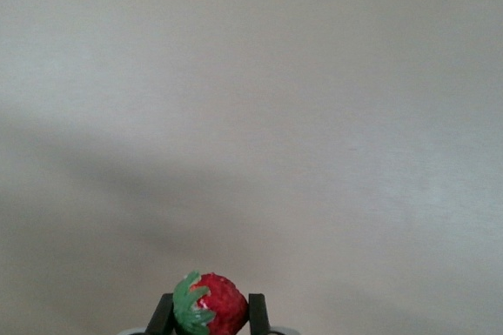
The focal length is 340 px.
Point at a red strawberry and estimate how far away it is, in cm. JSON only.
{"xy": [211, 309], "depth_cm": 13.7}
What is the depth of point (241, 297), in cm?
14.8
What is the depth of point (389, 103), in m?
0.29
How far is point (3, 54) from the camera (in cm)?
34.8
